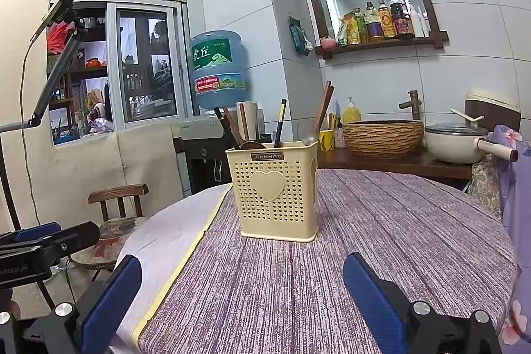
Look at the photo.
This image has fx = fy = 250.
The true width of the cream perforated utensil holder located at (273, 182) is 5.2 inches.
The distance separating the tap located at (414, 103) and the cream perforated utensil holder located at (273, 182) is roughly 40.3 inches.
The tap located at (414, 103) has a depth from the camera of 37.0 inches.
